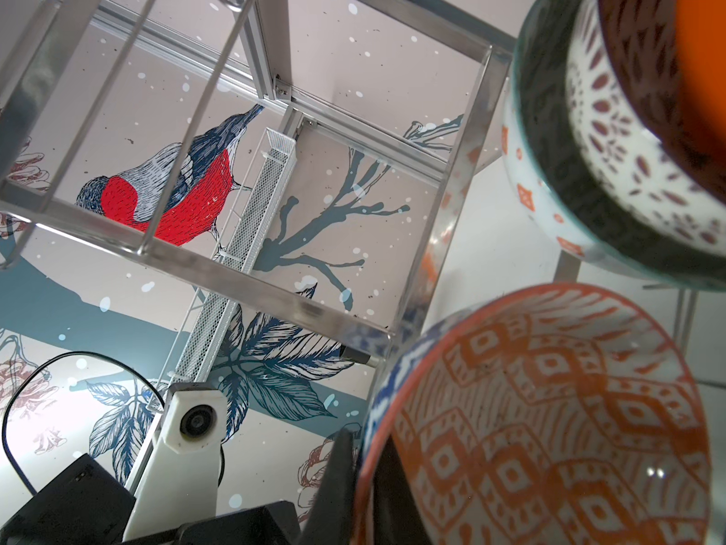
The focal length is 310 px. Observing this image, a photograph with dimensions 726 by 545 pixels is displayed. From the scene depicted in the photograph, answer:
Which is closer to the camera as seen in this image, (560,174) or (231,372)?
(560,174)

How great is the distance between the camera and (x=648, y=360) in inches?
4.12

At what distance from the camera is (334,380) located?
604mm

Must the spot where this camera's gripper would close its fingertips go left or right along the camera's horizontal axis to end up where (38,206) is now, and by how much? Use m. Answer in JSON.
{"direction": "left", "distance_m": 0.128}

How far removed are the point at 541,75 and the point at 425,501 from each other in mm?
149

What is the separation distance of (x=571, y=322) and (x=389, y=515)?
86 millimetres

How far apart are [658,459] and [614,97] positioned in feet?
0.380

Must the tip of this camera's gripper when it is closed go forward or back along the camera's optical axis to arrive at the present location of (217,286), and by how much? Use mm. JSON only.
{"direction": "forward", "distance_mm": 36}

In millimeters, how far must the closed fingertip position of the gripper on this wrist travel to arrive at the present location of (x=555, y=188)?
96

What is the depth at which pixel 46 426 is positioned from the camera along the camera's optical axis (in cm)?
53.2

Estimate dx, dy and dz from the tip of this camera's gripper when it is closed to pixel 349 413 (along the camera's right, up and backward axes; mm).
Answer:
(-25, -211, -509)

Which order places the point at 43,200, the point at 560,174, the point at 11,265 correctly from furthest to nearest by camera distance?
the point at 11,265 → the point at 43,200 → the point at 560,174

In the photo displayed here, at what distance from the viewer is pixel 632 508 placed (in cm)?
11.1

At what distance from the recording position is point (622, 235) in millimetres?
92

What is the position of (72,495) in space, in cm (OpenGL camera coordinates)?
(-20.6, -14.8, -21.8)

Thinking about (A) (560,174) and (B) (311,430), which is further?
(B) (311,430)

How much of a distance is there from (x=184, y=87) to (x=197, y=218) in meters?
0.240

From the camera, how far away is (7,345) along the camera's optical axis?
528 mm

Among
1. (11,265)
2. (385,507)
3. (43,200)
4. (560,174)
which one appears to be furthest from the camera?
(11,265)

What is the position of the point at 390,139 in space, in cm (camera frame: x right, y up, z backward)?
(5.6, 24.8, -60.5)

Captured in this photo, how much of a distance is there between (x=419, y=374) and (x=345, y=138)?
2.005 feet

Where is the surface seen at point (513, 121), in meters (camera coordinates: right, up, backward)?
(0.051, 0.048, -0.103)

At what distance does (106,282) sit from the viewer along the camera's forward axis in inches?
21.91

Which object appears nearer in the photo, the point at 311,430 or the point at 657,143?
the point at 657,143

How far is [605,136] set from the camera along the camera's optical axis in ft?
0.264

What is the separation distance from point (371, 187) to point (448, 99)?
21.7 cm

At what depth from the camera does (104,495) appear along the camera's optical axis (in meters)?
0.228
